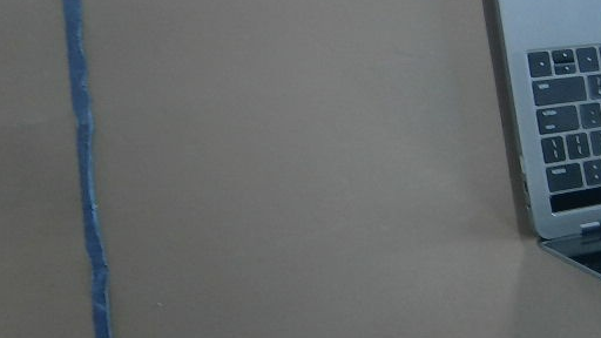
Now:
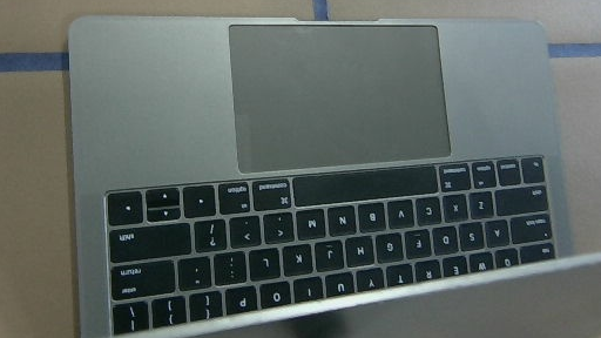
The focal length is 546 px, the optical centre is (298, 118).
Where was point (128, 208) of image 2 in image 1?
[542, 64]
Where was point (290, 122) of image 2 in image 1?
out of view
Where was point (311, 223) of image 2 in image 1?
out of view
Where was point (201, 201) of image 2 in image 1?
[589, 59]
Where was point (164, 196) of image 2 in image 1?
[564, 55]
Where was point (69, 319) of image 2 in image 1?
[505, 151]
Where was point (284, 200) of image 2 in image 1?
out of view
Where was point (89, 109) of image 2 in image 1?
out of view
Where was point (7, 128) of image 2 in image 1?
[447, 5]
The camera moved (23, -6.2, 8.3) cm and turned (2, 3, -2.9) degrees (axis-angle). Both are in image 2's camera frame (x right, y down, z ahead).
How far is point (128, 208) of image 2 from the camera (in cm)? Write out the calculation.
In image 1: (542, 64)
Lens distortion: small
Corrected for the turn = (542, 64) rotated by (-2, -3, 2.9) degrees = (510, 96)
Shift in x = 510 - 128 = 382 px
Pixels from centre = 510 - 298 = 212 px
Depth = (focal length · move right - pixels from centre · move ahead) / shift = (546 · 23 - 212 · 8.3) / 382 = (12558 - 1759.6) / 382 = 10798.4 / 382 = 28.3 cm
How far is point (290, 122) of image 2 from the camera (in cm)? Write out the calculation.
In image 1: out of view, so can't triangulate
Depth ≈ 31.6 cm
